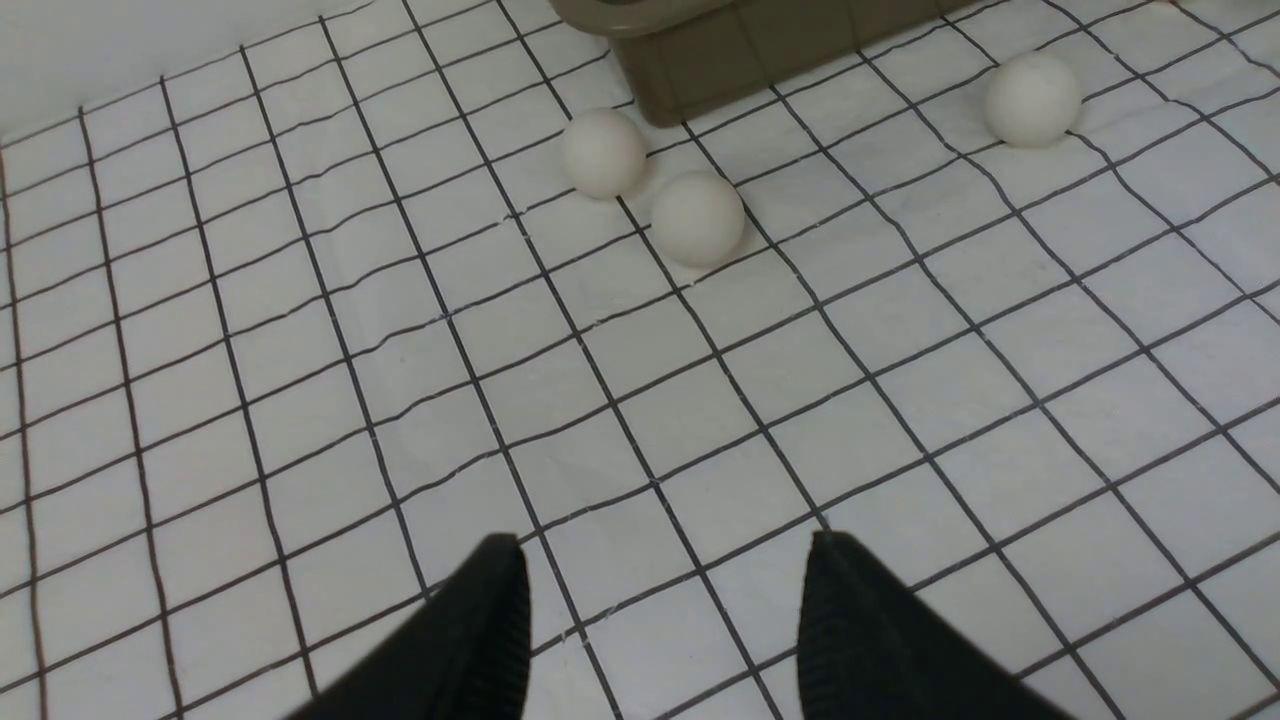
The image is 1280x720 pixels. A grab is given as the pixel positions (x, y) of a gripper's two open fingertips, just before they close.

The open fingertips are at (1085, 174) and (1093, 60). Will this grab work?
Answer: No

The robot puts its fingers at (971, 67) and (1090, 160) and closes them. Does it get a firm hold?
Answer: Yes

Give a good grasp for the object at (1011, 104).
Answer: [[960, 99], [1101, 124]]

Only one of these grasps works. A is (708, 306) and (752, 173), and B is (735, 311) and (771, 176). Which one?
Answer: A

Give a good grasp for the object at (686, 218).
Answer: [[640, 252], [758, 212]]

